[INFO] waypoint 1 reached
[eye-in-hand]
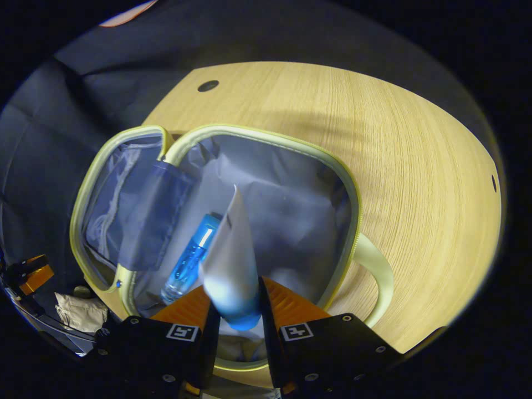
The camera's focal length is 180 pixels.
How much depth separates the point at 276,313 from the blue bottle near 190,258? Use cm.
10.1

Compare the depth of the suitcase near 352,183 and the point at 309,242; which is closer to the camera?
suitcase near 352,183

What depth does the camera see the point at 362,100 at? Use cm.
24.4

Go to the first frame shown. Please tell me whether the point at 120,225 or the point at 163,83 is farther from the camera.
point at 163,83

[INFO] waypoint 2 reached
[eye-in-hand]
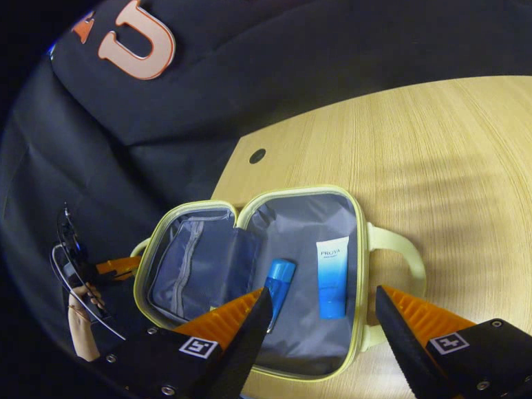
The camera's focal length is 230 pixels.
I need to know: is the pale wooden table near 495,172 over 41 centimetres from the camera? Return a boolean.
False

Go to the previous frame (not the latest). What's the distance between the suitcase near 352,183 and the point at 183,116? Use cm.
36.0

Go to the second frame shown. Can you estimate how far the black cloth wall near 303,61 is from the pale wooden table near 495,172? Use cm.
42.4

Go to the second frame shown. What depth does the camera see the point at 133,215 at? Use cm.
79.5

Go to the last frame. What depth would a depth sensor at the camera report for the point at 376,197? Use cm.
31.4

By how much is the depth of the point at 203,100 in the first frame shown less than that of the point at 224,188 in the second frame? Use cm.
32.4

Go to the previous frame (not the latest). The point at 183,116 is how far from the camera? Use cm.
31.9

